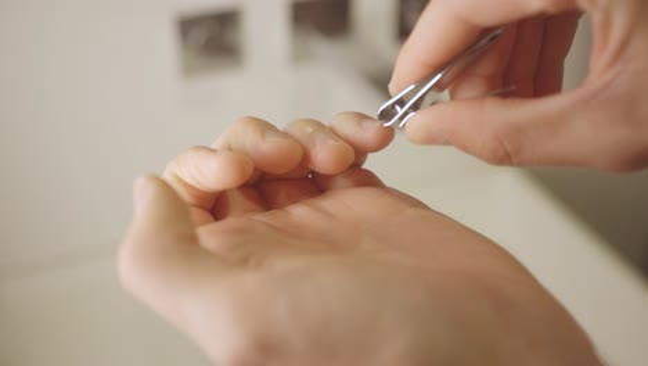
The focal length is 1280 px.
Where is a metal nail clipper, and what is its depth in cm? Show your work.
Pixel: (435, 85)
Edge pixels: (382, 121), (503, 32)
Size in pixels = √((503 − 382)² + (121 − 32)²) = 150 px
Real size ≈ 4.8 cm
Depth = focal length × real size / size in pixels = 1280 × 4.8 / 150 = 41.0 cm
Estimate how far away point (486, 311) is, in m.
0.361
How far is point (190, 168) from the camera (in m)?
0.399
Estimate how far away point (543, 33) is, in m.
0.431
